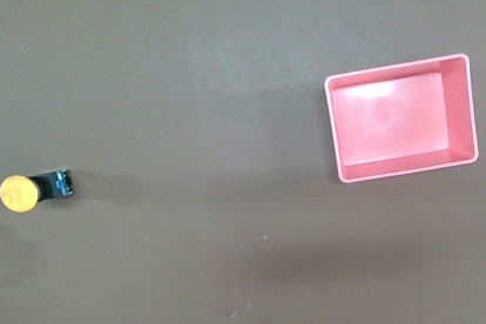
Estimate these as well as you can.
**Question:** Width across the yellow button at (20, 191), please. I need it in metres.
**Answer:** 0.039m

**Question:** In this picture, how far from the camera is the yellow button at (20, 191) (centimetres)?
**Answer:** 46.8cm

